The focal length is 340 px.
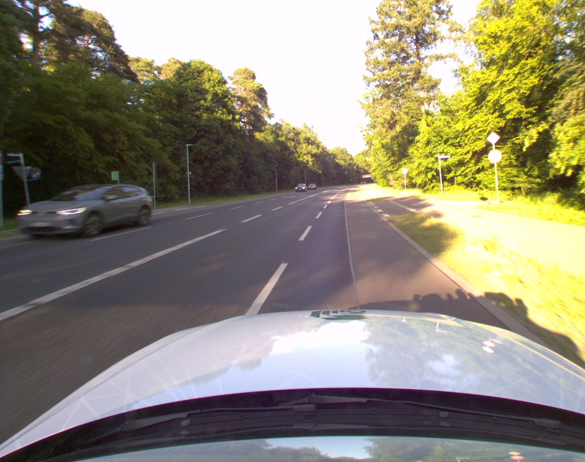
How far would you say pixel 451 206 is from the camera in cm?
1783

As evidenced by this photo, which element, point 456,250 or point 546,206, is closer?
point 456,250

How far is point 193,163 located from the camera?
125 ft

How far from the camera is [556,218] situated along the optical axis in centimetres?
1049

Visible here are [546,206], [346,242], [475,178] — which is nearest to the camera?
[346,242]

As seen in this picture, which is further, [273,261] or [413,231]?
[413,231]

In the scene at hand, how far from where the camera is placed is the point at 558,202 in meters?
12.8

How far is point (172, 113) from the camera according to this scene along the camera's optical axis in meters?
34.8

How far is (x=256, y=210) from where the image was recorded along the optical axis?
20.2 m

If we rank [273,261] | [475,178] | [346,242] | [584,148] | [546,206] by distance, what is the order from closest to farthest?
[273,261], [346,242], [584,148], [546,206], [475,178]

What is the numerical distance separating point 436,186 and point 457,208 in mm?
16051

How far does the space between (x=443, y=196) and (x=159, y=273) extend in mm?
22873

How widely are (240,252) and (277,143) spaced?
67.8 m

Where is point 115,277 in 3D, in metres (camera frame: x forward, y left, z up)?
(6.26, 2.90, -0.72)

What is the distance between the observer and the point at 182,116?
36.1 m

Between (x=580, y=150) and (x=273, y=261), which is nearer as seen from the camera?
(x=273, y=261)

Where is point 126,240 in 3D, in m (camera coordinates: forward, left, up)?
(10.32, 4.57, -0.20)

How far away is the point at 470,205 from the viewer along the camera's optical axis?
59.6ft

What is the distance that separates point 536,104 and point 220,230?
24366mm

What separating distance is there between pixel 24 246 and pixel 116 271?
4.79 m

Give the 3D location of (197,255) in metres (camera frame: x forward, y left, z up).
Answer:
(7.82, 2.01, -0.48)

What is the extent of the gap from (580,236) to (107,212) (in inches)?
541

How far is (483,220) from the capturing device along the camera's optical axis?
38.0 feet
